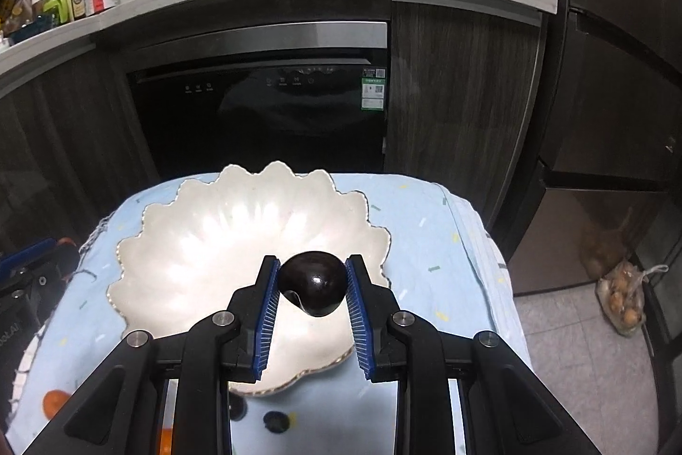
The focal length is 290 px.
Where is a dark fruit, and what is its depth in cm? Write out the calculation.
Pixel: (311, 280)
Opposite edges: (286, 261), (342, 299)
Apparent span = sqrt((342 - 286)**2 + (299 - 261)**2) = 68 px
Real span ~ 2.7 cm
Distance = focal length * real span / apparent span = 290 * 2.7 / 68 = 11.5 cm
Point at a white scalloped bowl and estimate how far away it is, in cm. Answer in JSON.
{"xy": [201, 246], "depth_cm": 33.3}
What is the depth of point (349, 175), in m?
0.447
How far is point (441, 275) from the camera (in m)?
0.285
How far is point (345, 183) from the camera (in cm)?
42.8
